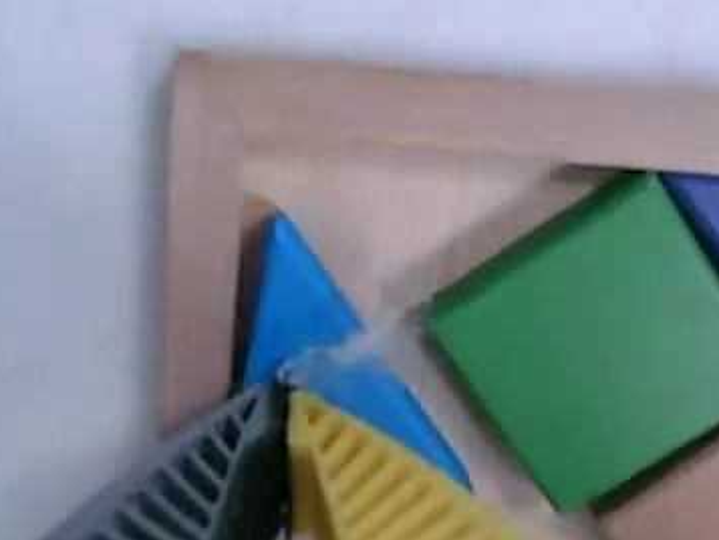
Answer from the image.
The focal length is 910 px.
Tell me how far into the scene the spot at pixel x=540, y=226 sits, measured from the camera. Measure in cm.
That's 12 cm.

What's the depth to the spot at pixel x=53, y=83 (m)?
About 0.12 m from the camera.

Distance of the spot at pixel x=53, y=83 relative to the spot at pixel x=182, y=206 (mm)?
I get 23 mm.

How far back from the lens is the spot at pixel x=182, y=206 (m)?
The camera is 0.11 m from the spot at pixel x=182, y=206.

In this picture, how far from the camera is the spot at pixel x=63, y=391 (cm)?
The camera is 13 cm from the spot at pixel x=63, y=391.

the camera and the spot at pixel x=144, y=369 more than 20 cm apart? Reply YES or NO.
NO

